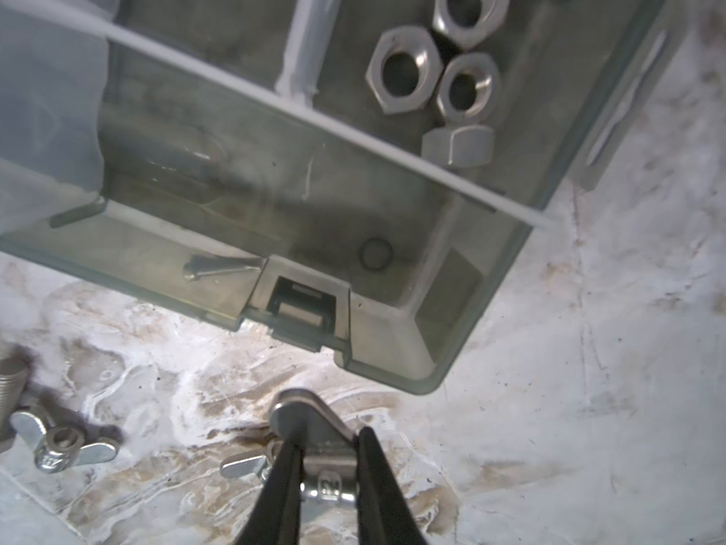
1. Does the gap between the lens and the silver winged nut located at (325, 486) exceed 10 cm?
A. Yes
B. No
B.
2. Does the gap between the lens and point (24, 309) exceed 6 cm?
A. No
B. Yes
B.
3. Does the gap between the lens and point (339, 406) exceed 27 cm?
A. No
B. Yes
A.
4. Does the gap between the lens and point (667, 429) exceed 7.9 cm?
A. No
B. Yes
B.
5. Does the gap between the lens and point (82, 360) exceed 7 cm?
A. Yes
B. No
A.
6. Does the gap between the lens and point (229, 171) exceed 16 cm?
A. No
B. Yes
A.
